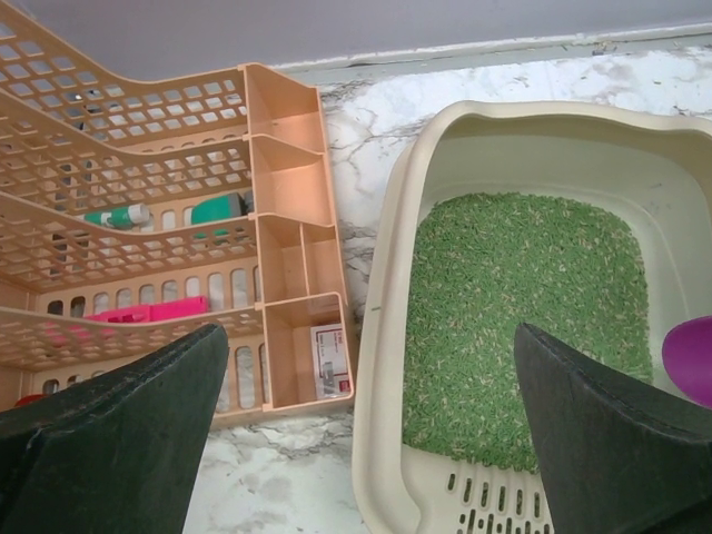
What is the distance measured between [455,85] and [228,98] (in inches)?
9.85

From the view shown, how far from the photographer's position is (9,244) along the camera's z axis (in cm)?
42.8

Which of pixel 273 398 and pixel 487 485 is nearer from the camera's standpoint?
pixel 487 485

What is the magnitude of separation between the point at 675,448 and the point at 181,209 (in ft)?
1.726

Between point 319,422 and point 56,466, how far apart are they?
385 mm

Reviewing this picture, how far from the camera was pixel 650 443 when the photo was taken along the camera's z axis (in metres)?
0.069

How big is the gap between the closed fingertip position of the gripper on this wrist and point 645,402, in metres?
0.083

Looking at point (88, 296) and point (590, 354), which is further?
point (88, 296)

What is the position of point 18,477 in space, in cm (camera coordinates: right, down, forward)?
(-4.6, 2.9, 6.8)

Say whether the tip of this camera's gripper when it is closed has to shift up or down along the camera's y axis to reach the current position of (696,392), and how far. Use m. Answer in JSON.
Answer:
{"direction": "down", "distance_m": 0.051}

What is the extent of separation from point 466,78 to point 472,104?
0.227 meters

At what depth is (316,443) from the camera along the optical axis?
1.437 ft

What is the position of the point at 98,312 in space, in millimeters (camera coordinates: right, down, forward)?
(-260, 46, 506)

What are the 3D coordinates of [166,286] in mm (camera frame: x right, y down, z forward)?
(-192, 20, 506)

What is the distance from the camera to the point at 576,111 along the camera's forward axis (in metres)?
0.343

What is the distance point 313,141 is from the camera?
20.70 inches

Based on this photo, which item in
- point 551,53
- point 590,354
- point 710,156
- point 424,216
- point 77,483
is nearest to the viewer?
point 77,483

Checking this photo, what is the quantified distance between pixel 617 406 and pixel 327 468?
0.389 metres

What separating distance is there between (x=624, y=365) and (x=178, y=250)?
42.7 cm

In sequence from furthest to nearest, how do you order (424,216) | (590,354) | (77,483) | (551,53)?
(551,53)
(424,216)
(590,354)
(77,483)

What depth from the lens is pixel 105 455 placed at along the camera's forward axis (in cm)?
8.8

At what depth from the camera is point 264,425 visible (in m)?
0.449

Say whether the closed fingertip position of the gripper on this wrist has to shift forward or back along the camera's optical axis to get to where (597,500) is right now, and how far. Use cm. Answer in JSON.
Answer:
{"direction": "back", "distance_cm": 6.3}

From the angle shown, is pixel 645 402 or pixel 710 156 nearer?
pixel 645 402

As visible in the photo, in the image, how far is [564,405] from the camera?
0.103m

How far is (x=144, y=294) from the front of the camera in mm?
507

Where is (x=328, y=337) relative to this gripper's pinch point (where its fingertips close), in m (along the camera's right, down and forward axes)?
(-0.029, 0.045, 0.300)
